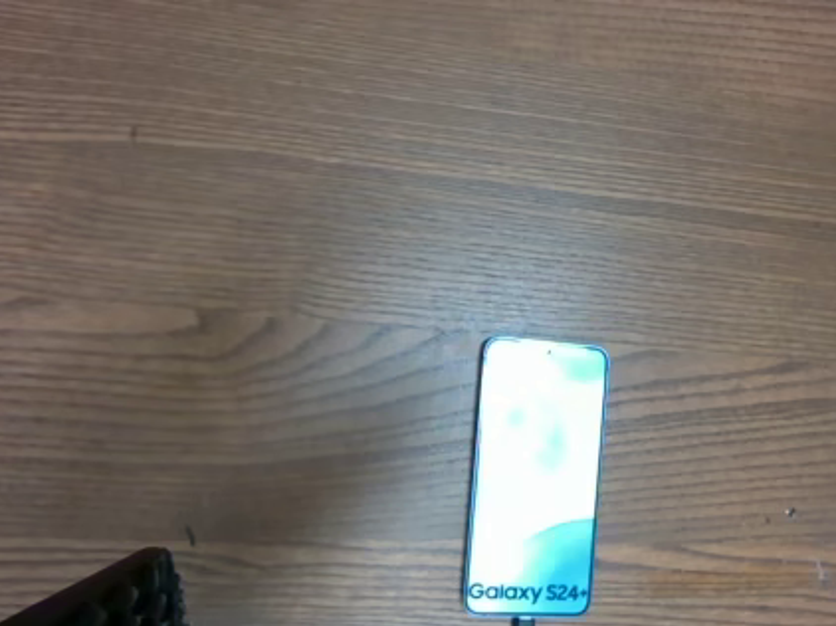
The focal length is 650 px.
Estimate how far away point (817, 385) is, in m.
0.42
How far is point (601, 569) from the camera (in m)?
0.39
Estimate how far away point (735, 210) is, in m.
0.42
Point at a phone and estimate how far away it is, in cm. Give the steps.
Location: (545, 377)
Edge pixels: (525, 614), (547, 342)
Apparent size = sqrt((547 - 525)**2 + (614 - 342)**2) = 273 px
True size ~ 15.7 cm
Distance from the camera = focal length * true size / apparent size = 650 * 15.7 / 273 = 37.4 cm
